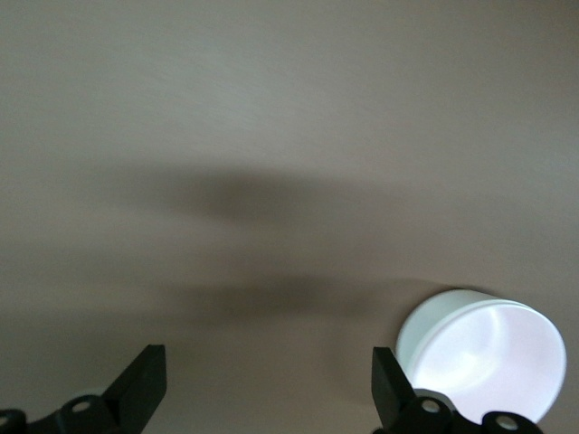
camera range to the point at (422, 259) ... 28.2 centimetres
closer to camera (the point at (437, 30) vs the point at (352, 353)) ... the point at (437, 30)
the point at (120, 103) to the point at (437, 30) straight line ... 22.1 centimetres
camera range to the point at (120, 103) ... 22.8 centimetres
